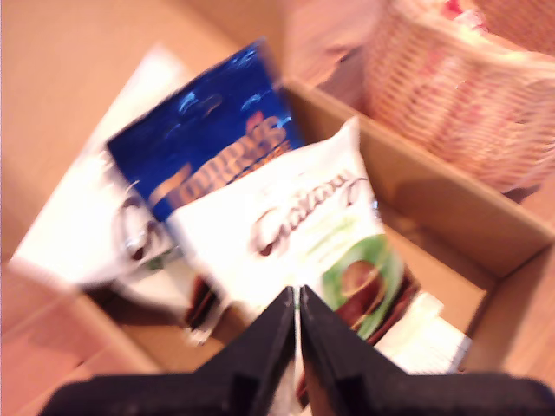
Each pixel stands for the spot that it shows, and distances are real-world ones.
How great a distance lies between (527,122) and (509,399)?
0.236 metres

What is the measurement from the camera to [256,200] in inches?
8.29

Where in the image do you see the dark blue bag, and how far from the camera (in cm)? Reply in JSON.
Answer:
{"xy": [204, 139], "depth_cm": 20.8}

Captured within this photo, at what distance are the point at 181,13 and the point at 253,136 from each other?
0.140m

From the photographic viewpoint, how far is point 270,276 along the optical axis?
0.205 metres

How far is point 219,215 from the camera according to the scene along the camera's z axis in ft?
0.664

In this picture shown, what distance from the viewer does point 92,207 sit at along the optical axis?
213mm

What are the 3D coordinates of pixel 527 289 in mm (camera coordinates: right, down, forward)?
(141, 44, 227)

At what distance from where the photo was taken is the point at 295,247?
0.690ft

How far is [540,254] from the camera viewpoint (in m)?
0.238

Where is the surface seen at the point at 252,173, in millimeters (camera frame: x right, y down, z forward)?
(-17, -21, 214)

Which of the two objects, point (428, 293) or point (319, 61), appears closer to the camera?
point (428, 293)

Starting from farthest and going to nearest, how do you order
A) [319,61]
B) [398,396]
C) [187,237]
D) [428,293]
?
[319,61], [428,293], [187,237], [398,396]

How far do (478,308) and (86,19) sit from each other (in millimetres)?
333

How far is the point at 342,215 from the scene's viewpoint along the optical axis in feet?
0.731

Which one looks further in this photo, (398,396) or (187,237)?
(187,237)

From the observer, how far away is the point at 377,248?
227 mm

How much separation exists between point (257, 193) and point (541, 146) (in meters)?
0.185
